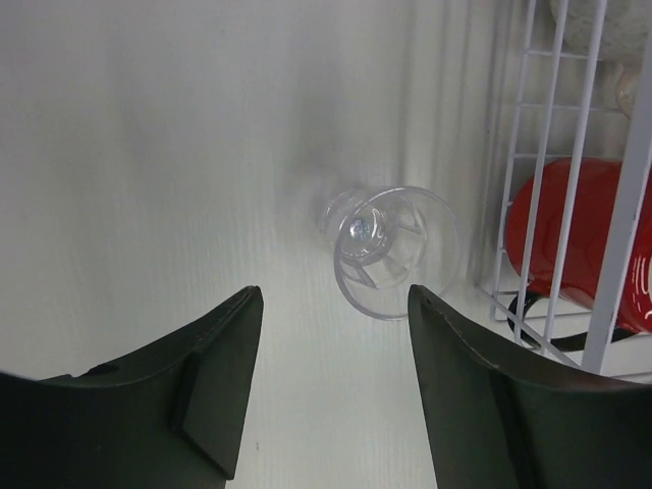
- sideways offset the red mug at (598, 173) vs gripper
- 136 mm right.
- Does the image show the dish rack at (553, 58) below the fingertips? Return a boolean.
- False.
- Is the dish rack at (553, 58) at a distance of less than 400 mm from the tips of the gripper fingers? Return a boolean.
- True
